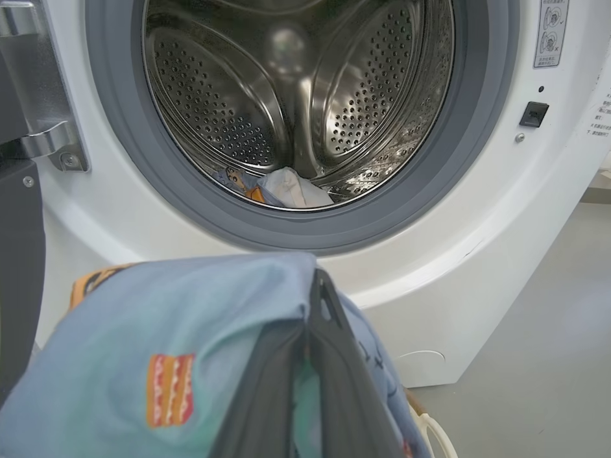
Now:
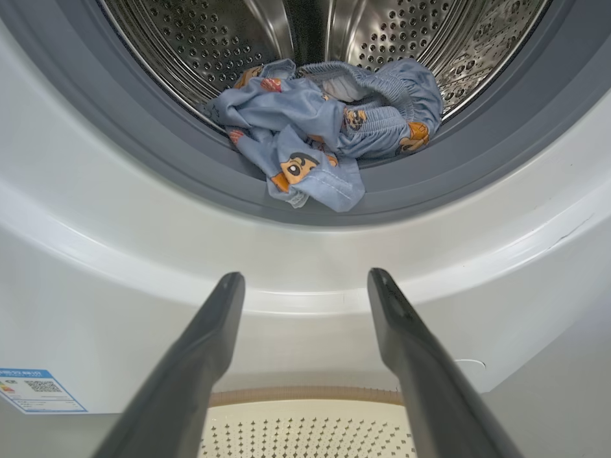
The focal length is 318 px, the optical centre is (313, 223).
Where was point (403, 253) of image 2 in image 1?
[366, 271]
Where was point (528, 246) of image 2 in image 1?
[446, 262]
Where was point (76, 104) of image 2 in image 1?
[169, 197]
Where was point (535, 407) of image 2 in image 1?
[496, 395]
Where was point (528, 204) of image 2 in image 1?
[441, 234]
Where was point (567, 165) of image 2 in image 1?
[459, 209]
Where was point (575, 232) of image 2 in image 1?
[475, 251]
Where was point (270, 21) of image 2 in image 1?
[265, 103]
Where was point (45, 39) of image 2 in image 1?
[158, 167]
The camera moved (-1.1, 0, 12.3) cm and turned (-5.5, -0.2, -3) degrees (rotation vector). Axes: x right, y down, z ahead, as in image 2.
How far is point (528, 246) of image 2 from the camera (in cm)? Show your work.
Same point in image 1: (446, 262)
Lens distortion: small
Without the rotation = (446, 262) rotated by (5.5, 0.2, 3) degrees = (445, 238)
Parallax in x = 445 - 528 = -83 px
Pixels from centre = 445 - 313 = 132 px
Depth = (focal length * move right - pixels from centre * move ahead) / parallax = (318 * (-1.1) - 132 * 12.3) / (-83) = (-349.8 - 1623.6) / (-83) = -1973.4 / (-83) = 23.8 cm
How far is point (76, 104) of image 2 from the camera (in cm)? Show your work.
Same point in image 1: (169, 197)
Lens distortion: too large to triangulate
Depth ≈ 14.1 cm
